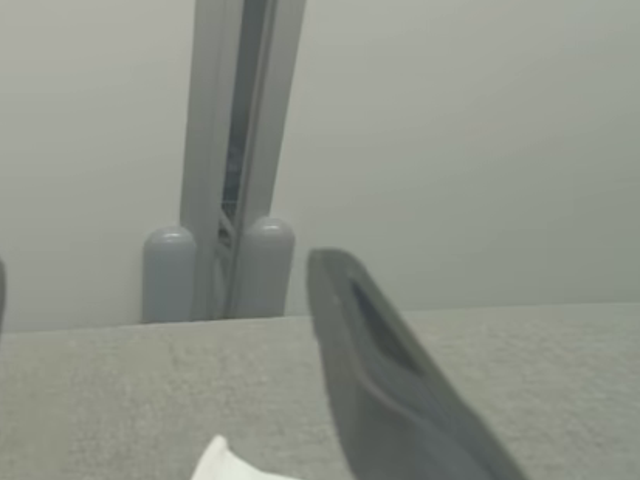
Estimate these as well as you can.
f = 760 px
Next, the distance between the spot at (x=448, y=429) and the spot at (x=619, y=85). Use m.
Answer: approx. 0.591 m
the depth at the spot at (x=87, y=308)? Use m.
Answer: approx. 0.581 m
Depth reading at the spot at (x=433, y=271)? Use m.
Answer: approx. 0.674 m
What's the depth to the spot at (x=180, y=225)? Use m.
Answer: approx. 0.569 m
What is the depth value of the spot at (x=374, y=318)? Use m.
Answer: approx. 0.094 m
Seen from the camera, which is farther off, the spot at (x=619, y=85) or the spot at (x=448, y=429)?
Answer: the spot at (x=619, y=85)
